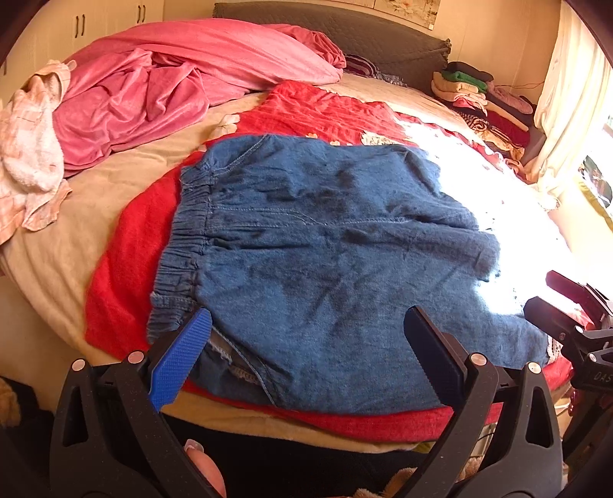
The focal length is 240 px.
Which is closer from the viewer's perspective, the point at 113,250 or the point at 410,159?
the point at 113,250

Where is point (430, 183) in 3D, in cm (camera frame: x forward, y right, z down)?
(31.6, 19.1, -9.3)

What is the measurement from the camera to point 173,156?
0.31m

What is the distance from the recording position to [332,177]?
0.856ft

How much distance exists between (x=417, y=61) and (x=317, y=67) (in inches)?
58.12

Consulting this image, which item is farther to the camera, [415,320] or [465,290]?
[465,290]

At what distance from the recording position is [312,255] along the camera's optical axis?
0.20 meters

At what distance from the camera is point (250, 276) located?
0.592ft

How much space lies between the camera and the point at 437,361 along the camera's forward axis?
72 millimetres

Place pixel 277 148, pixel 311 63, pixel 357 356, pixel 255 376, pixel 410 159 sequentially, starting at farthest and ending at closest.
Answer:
pixel 311 63 → pixel 410 159 → pixel 277 148 → pixel 357 356 → pixel 255 376

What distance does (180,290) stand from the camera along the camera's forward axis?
151 mm

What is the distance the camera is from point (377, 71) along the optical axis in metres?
1.46

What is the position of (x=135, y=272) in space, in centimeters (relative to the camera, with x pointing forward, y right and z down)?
(16.3, -14.6, 2.4)

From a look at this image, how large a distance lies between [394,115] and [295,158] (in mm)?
507

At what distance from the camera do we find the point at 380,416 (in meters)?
0.14

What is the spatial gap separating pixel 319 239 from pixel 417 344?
13.1 centimetres

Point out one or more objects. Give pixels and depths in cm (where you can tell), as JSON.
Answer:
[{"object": "pink-white towel", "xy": [27, 161]}, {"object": "red blanket", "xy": [127, 276], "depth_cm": 16.1}, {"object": "rumpled pink quilt", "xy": [172, 88], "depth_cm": 35.7}, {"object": "curtain", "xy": [571, 96]}]

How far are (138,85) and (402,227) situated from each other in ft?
1.82
